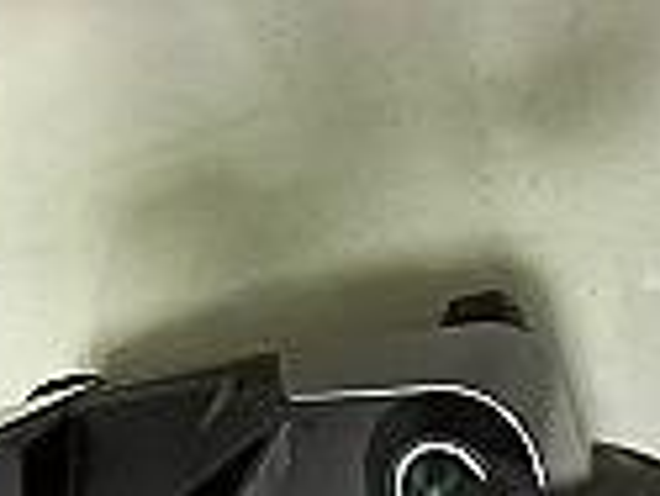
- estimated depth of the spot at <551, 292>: 19.2 in
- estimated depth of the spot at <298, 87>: 24.7 in
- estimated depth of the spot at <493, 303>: 16.1 in
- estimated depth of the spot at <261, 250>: 25.4 in
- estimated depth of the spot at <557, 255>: 19.3 in
